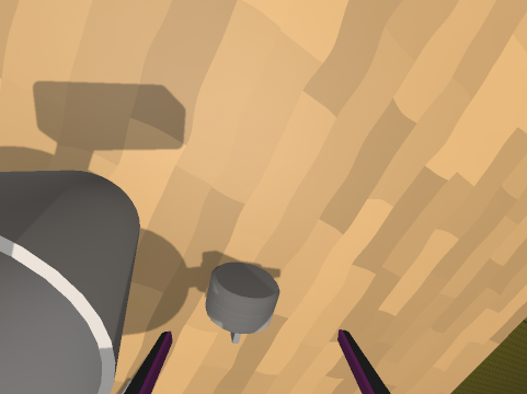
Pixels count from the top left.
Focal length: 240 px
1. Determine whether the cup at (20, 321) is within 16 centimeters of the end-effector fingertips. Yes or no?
yes
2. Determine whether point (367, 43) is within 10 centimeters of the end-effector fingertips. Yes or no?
no
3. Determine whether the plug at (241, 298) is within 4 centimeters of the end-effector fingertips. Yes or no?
yes
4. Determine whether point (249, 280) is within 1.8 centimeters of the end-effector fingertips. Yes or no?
no
